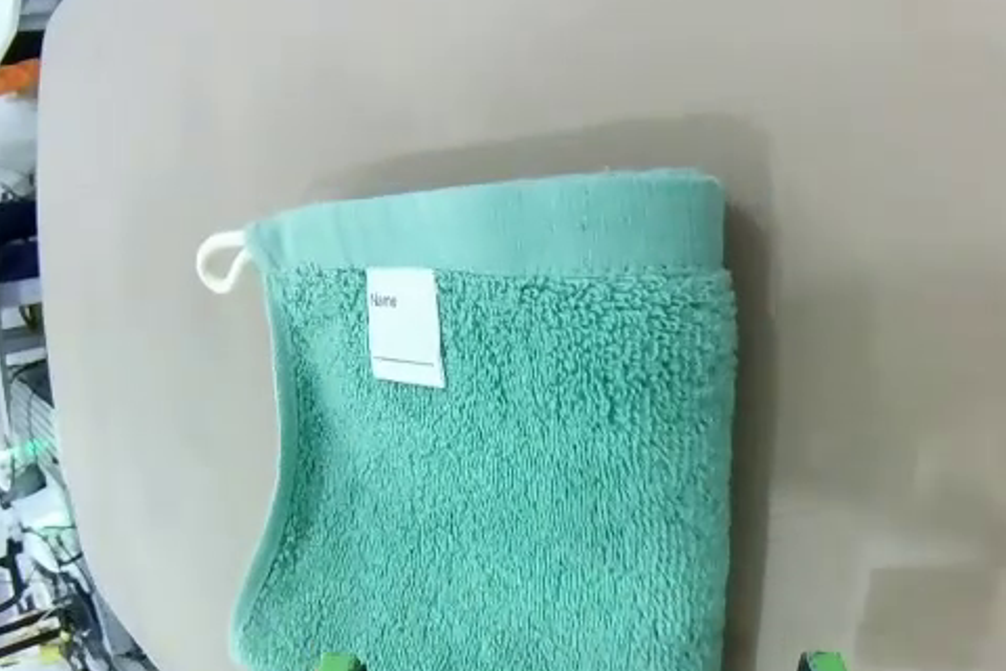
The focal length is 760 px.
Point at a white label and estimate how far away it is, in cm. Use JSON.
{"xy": [403, 344], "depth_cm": 19.7}
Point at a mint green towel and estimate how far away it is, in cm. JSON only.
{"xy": [506, 537], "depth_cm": 19.0}
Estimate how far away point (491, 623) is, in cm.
19.5
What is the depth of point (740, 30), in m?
0.141
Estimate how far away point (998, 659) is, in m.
0.136
